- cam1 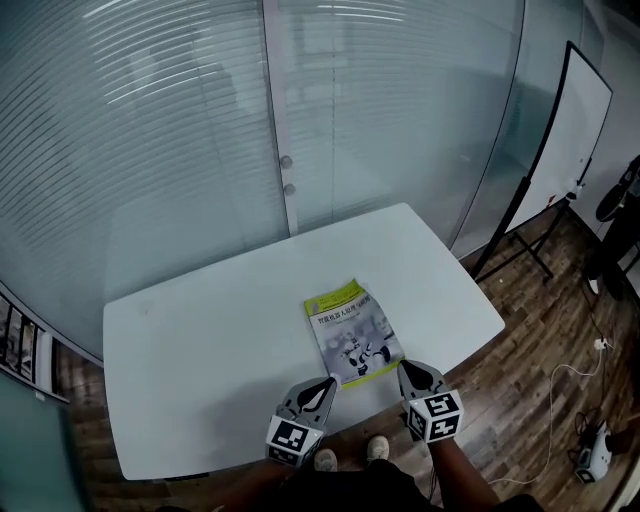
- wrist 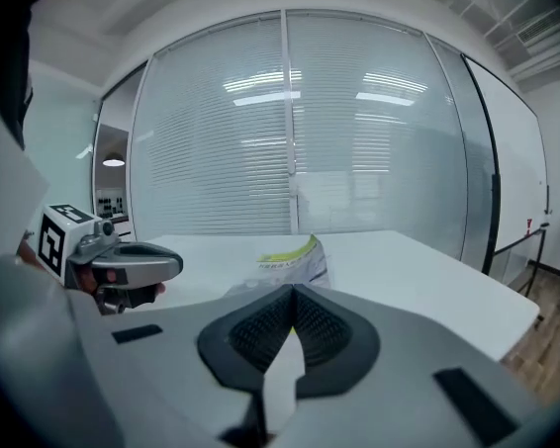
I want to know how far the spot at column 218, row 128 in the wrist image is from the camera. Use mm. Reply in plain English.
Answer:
Relative to the camera, the spot at column 218, row 128 in the wrist image sits at a depth of 637 mm.
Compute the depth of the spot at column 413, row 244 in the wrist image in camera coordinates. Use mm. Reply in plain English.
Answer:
The camera is separated from the spot at column 413, row 244 in the wrist image by 388 mm.
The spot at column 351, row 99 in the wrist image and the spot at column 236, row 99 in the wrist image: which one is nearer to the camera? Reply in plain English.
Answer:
Looking at the spot at column 351, row 99 in the wrist image and the spot at column 236, row 99 in the wrist image, what sits nearer the lens is the spot at column 351, row 99 in the wrist image.
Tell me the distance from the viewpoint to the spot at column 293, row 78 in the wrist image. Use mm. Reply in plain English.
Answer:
From the look of it, the spot at column 293, row 78 in the wrist image is 532 mm from the camera.
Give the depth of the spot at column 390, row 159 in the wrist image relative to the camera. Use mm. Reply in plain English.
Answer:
The z-distance from the camera to the spot at column 390, row 159 in the wrist image is 543 mm.
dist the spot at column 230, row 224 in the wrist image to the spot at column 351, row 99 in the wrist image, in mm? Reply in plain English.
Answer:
Between the spot at column 230, row 224 in the wrist image and the spot at column 351, row 99 in the wrist image, the distance is 844 mm.
